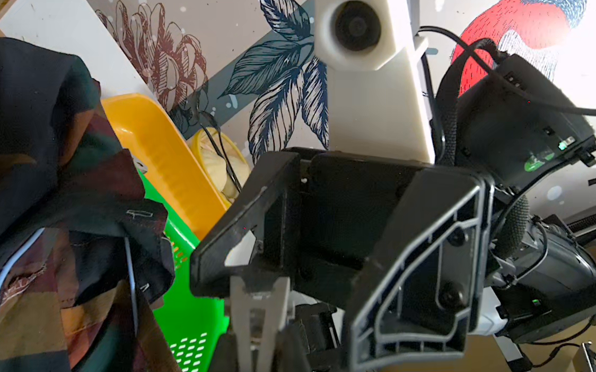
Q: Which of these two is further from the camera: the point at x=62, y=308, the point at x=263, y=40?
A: The point at x=263, y=40.
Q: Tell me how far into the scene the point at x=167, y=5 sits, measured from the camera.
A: Roughly 62.7 centimetres.
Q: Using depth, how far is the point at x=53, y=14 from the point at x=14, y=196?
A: Roughly 44.1 centimetres.
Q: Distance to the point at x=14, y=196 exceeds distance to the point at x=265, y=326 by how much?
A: Roughly 7.9 centimetres.
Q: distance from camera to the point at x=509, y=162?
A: Roughly 21.4 centimetres.
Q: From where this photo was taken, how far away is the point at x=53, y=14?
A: Roughly 47.1 centimetres.
